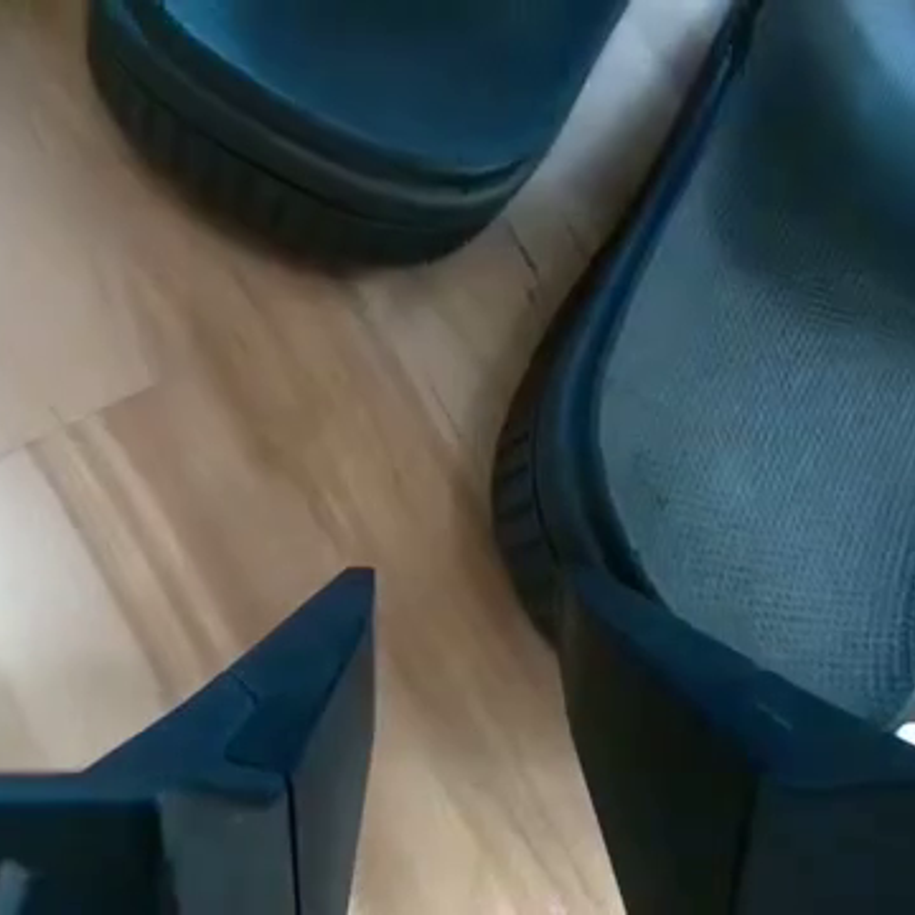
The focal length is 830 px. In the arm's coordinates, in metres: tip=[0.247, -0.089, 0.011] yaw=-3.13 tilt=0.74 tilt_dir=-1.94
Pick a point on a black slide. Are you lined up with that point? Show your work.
Black slide: pixel (354, 118)
Going straight down, the gripper lands at: (418, 624)
Error right in the image ≈ -0.020 m
Error up in the image ≈ 0.068 m
Image right, in the arm's axes = (cos(yaw), sin(yaw)) = (cos(-3.13), sin(-3.13)) = (-1.000, -0.012)
Image up, in the arm's axes = (-sin(yaw), cos(yaw)) = (0.012, -1.000)
Move = error right × image right + error up × image up = -0.020 × (-1.000, -0.012) + 0.068 × (0.012, -1.000) = (0.021, -0.068) m
New position = tip + move = (0.247, -0.089) + (0.021, -0.068) = (0.268, -0.157) m
Length of the move = √(0.021² + (-0.068)²) = 0.071 m
Lined up (within 0.02 m)? 0.071 ≥ 0.02, so no
